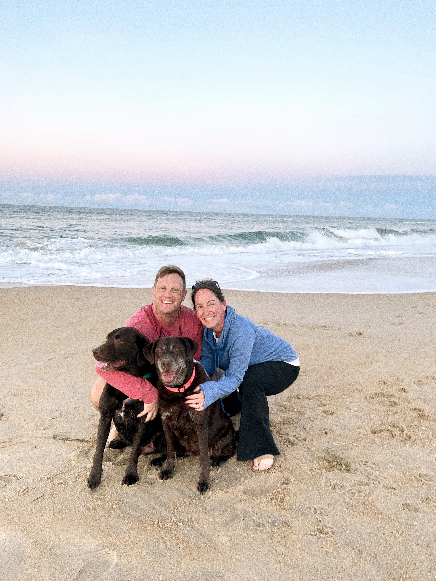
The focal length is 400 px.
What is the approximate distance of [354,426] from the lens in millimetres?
3631

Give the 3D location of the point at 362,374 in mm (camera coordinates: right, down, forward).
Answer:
(1738, 1010, 4781)

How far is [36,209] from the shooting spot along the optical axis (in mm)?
52781

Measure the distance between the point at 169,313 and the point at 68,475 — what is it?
1.47 m

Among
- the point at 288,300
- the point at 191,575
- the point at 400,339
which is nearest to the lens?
the point at 191,575

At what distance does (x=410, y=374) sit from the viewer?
4.73 m

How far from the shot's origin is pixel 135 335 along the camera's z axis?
305 centimetres

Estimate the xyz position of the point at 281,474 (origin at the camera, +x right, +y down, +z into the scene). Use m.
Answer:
(0.48, 1.38, 2.97)

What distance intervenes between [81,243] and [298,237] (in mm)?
14765

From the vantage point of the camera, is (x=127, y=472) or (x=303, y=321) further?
(x=303, y=321)

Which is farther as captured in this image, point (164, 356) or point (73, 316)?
point (73, 316)

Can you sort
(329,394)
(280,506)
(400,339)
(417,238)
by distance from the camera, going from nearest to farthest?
(280,506) < (329,394) < (400,339) < (417,238)

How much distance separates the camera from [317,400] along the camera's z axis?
415 cm

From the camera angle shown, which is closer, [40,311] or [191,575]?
[191,575]

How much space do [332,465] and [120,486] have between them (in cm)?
161

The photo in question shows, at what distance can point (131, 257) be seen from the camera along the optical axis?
1605cm

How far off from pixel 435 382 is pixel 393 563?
282 cm

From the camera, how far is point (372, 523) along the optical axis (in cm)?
242

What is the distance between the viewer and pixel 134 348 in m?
3.04

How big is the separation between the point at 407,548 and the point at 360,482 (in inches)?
24.2

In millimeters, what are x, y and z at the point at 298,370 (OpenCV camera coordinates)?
(749, 749, 3703)

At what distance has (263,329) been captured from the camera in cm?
368

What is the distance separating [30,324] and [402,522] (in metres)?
5.87
